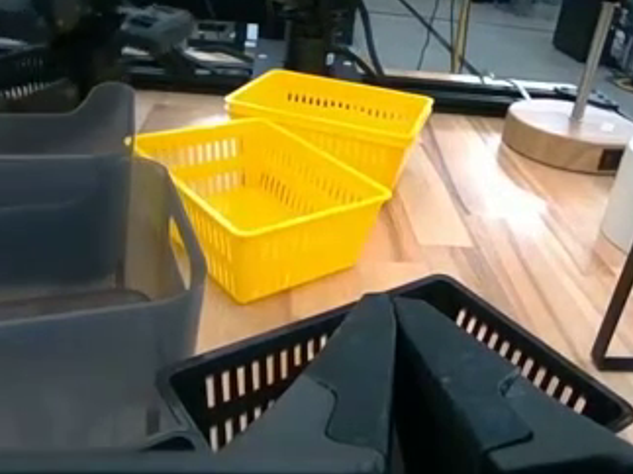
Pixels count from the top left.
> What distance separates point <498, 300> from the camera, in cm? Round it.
41 cm from the camera.
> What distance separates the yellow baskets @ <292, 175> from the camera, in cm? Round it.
47 cm from the camera.
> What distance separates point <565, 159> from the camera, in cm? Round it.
62 cm from the camera.
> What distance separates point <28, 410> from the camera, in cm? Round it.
26 cm from the camera.
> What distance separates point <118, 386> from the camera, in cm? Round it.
27 cm from the camera.
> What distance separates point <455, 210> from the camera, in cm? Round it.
52 cm from the camera.
